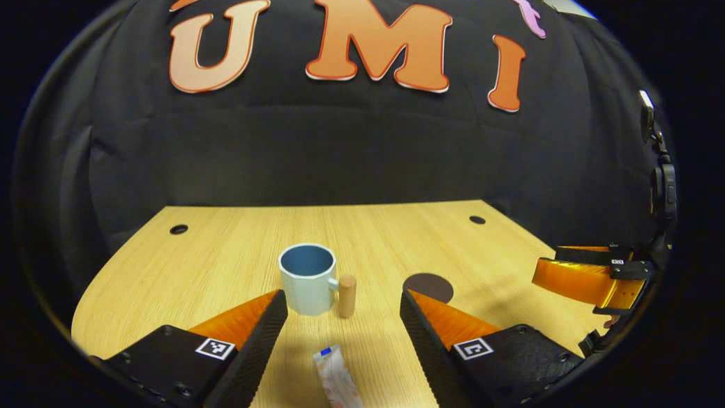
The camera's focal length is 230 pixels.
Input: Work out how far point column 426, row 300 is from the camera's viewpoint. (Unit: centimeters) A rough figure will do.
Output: 13 centimeters from the camera.
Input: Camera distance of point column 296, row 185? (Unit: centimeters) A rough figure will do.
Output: It's roughly 64 centimeters from the lens.
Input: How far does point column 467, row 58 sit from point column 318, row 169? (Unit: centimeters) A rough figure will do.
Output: Just about 63 centimeters.
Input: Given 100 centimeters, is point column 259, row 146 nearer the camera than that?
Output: yes
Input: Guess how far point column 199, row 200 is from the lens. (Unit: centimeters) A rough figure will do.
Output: 59 centimeters or so.
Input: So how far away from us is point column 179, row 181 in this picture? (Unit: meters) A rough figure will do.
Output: Roughly 0.55 meters.
